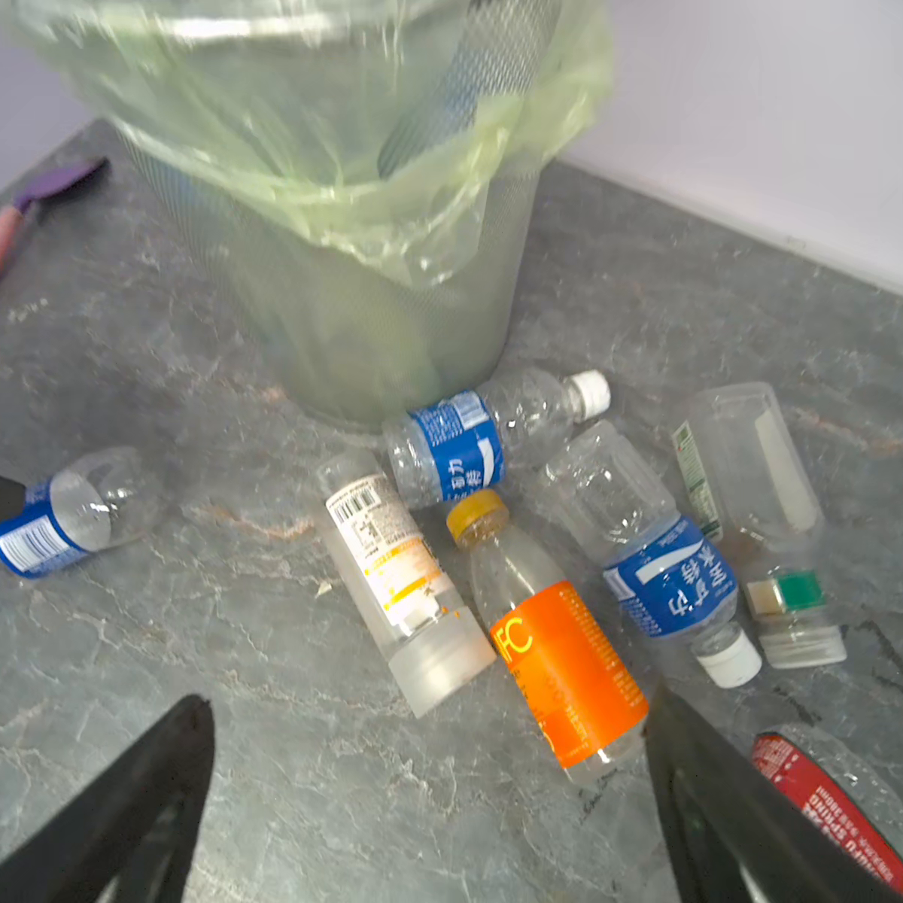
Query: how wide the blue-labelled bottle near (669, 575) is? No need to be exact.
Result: 60 mm
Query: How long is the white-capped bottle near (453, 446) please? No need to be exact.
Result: 163 mm
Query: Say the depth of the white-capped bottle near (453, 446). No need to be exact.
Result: 333 mm
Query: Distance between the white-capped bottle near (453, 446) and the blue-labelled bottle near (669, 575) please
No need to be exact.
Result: 145 mm
